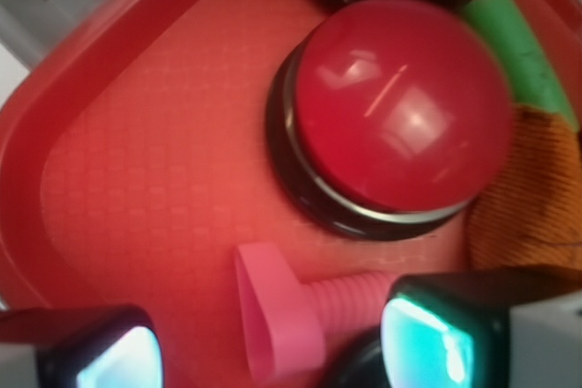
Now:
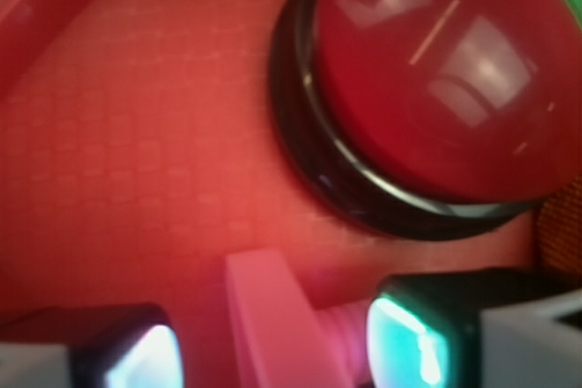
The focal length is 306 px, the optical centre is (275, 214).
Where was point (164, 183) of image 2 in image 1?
[189, 197]
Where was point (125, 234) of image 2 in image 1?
[159, 233]
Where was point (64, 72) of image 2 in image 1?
[114, 112]
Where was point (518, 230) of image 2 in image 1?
[448, 235]
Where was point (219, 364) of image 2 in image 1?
[227, 331]
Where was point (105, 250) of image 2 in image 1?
[144, 245]
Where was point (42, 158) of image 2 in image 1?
[97, 176]
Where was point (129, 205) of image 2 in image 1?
[163, 212]
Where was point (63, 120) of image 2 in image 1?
[113, 148]
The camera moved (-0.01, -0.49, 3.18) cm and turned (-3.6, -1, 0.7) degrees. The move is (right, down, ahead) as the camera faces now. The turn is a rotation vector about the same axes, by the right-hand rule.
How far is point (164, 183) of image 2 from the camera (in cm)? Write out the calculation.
Same point in image 1: (189, 197)
Lens distortion: small
With the camera's turn undone = (189, 197) rotated by (3.6, 1, -0.7) degrees = (194, 179)
Parallax in x = 194 - 164 = 30 px
Pixels from centre = 194 - 275 = -81 px
Depth = (focal length * move right - pixels from centre * move ahead) / parallax = (306 * (-0.01) - (-81) * 3.18) / 30 = (-3.06 - (-257.58)) / 30 = 254.52 / 30 = 8.5 cm
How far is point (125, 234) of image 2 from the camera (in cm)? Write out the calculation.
Same point in image 1: (159, 233)
Lens distortion: small
With the camera's turn undone = (159, 233) rotated by (3.6, 1, -0.7) degrees = (165, 215)
Parallax in x = 165 - 125 = 40 px
Pixels from centre = 165 - 275 = -110 px
Depth = (focal length * move right - pixels from centre * move ahead) / parallax = (306 * (-0.01) - (-110) * 3.18) / 40 = (-3.06 - (-349.8)) / 40 = 346.74 / 40 = 8.7 cm
